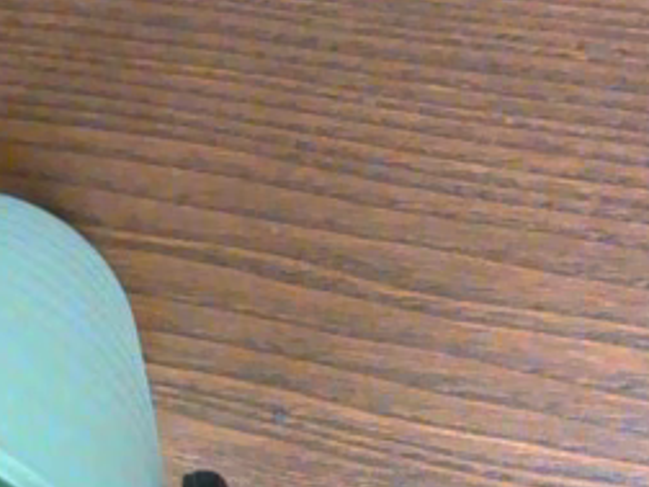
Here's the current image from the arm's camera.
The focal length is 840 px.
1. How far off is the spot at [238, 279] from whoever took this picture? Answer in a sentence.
Seen from the camera, the spot at [238, 279] lies at a depth of 15.4 centimetres.
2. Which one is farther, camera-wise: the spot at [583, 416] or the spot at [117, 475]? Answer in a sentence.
Comparing the spot at [583, 416] with the spot at [117, 475], the object at greater depth is the spot at [583, 416].
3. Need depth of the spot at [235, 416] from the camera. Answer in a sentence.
The range from the camera to the spot at [235, 416] is 15.4 centimetres.
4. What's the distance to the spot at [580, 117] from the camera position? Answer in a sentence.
The distance between the lens and the spot at [580, 117] is 15.5 centimetres.
